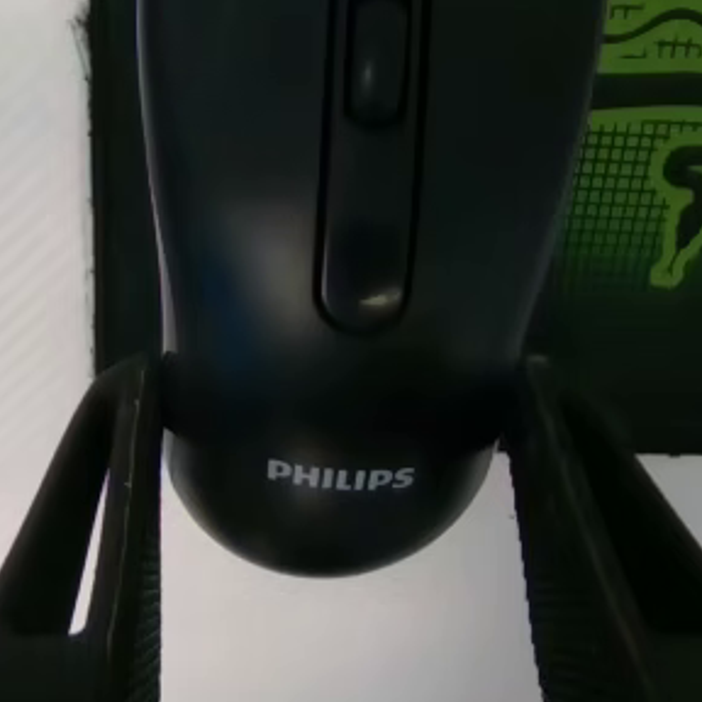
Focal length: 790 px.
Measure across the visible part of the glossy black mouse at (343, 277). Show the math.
Real span ~ 5.0 cm
Endpoints: (164, 277), (542, 277)
Span in pixels = 542 - 164 = 378 px
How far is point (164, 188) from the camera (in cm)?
10.3
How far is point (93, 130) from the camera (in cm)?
19.5
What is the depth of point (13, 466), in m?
0.230
